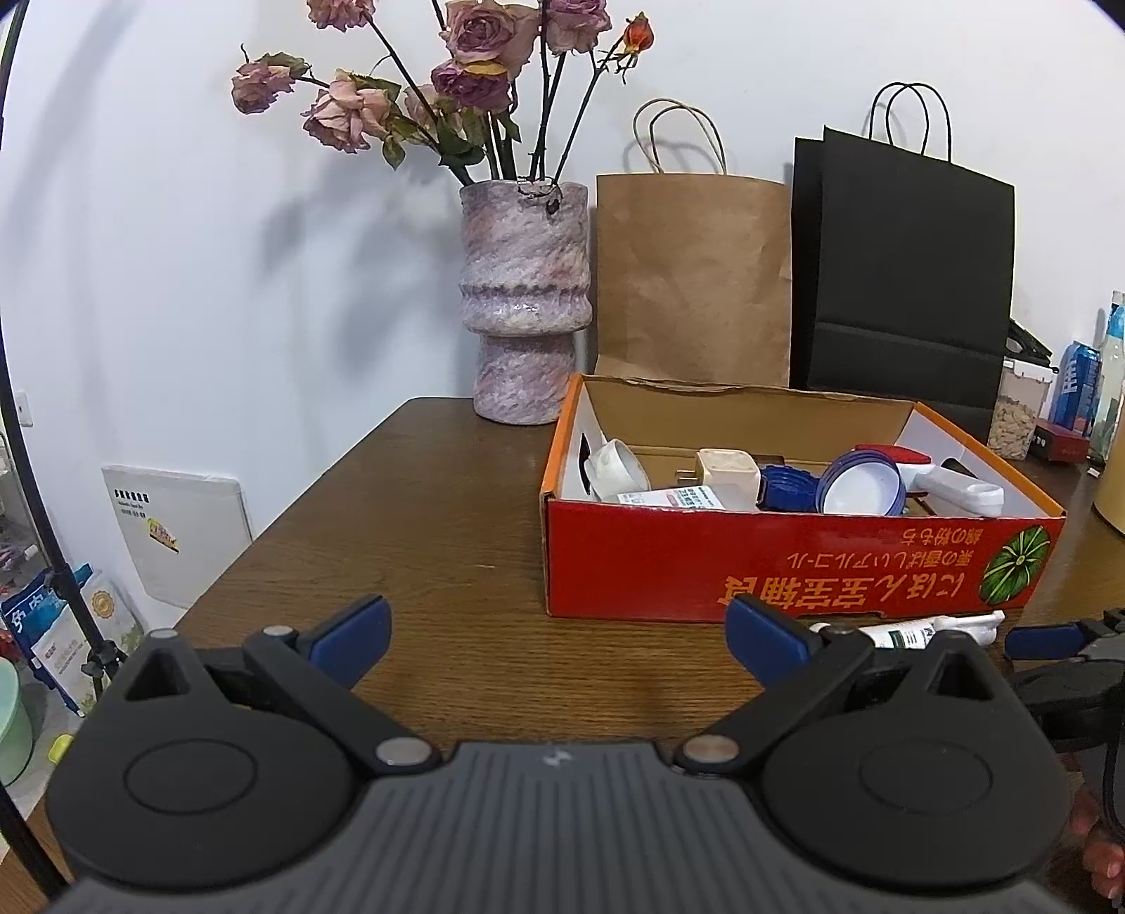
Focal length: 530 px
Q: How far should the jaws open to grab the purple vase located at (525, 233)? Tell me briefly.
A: Roughly 119 mm.
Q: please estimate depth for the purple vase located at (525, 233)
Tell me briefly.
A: Around 431 mm.
